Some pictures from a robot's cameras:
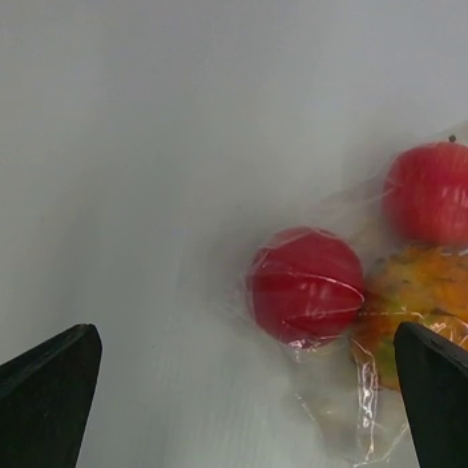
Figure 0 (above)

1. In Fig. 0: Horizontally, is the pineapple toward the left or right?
right
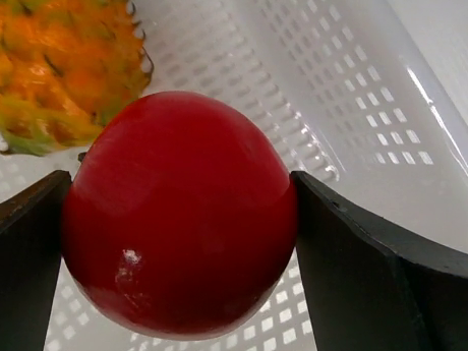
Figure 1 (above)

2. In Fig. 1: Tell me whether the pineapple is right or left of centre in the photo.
left
